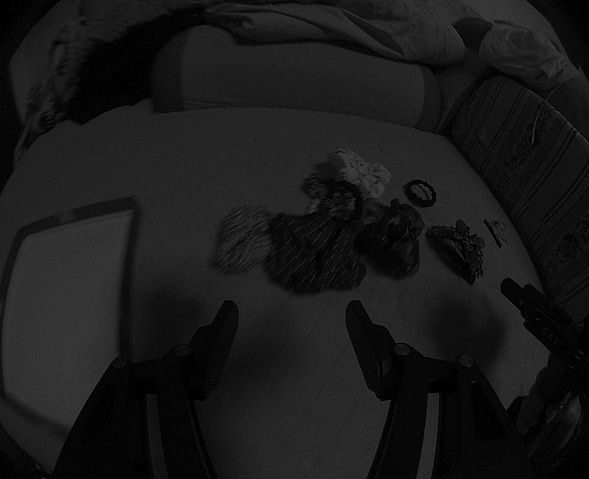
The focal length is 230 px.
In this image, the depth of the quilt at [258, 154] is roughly 13 inches.
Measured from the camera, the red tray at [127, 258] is 7 inches away.
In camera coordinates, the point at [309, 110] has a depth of 19 inches.
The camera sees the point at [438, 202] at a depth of 13 inches.
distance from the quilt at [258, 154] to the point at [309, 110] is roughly 10 inches
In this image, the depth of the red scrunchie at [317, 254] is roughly 8 inches.
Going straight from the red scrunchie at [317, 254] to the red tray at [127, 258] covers 7 inches.
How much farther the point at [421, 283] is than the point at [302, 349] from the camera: 2 inches.
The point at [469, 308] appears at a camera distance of 9 inches.
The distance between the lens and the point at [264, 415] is 6 inches.
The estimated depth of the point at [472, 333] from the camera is 8 inches.
